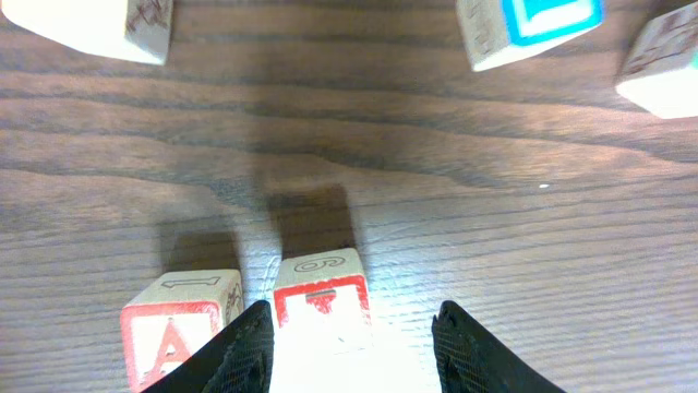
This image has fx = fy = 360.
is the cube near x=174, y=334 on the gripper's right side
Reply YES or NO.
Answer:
NO
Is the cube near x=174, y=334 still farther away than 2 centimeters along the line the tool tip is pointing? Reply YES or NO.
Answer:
NO
